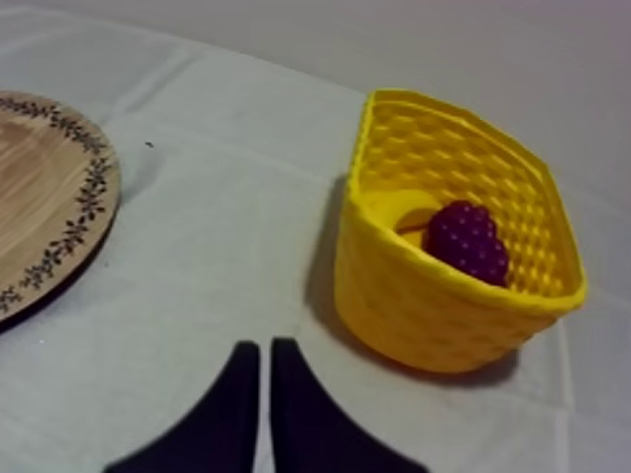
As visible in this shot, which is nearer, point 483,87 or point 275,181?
point 275,181

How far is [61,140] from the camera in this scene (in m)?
0.40

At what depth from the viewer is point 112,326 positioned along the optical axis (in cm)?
29.6

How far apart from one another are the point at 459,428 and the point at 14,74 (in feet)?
1.79

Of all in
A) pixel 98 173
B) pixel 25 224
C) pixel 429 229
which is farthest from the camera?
pixel 429 229

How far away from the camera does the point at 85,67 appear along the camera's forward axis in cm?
50.6

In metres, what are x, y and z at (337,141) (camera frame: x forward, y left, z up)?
(0.528, -0.023, 0.100)

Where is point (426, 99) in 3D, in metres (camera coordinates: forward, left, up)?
(0.423, -0.098, 0.119)

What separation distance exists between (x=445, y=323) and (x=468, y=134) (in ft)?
0.70

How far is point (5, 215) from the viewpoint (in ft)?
1.07

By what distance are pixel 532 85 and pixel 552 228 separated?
0.953ft

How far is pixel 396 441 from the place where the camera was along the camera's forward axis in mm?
296

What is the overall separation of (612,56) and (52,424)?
695 millimetres

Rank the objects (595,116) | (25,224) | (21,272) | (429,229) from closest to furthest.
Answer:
(21,272) → (25,224) → (429,229) → (595,116)

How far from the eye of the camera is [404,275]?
280mm

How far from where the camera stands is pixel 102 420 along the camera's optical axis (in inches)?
9.88

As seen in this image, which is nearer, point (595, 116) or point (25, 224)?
point (25, 224)

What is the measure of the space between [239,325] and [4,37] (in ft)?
1.64

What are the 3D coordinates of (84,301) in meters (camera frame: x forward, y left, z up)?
(0.302, 0.149, -0.042)

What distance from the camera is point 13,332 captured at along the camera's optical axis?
0.880ft

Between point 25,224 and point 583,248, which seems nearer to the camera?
point 25,224

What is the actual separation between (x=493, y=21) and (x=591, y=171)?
25.3 cm

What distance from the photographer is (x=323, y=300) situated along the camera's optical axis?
36.5cm
